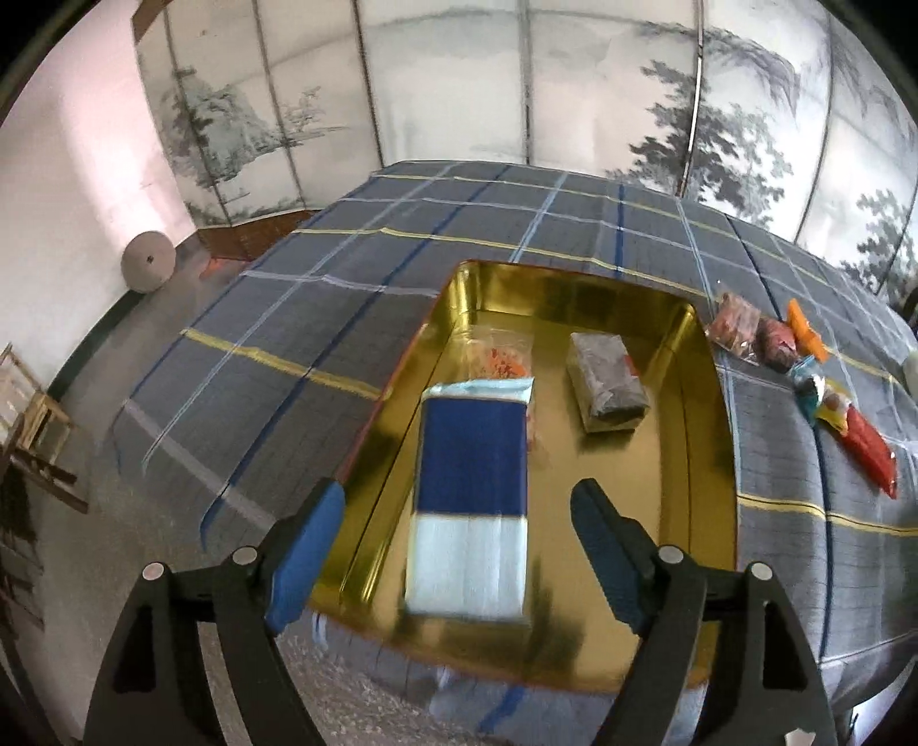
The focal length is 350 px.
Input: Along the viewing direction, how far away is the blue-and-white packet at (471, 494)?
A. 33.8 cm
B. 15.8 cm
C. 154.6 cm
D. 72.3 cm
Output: B.
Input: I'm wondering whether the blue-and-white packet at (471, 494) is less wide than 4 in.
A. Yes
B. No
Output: A.
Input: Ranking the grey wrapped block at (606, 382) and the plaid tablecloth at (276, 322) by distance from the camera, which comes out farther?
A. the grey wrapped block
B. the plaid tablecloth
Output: B.
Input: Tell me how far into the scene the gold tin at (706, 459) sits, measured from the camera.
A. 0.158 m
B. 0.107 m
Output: A.
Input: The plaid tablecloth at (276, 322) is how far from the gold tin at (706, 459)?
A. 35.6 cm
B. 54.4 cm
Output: A.
